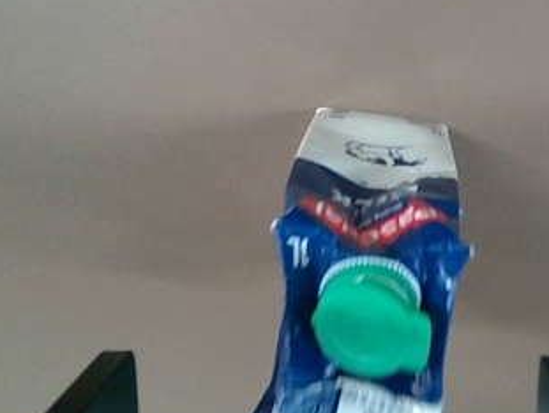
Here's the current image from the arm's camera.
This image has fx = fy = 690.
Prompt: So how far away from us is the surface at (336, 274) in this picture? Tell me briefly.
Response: It's about 221 millimetres away.

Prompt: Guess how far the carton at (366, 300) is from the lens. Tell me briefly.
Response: 214 millimetres, roughly.

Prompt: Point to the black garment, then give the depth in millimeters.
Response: This photo doesn't show any black garment.

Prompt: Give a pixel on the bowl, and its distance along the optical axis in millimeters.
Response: I can't find the bowl in this picture.

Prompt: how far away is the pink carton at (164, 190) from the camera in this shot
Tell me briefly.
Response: This image doesn't seem to have a pink carton in it.

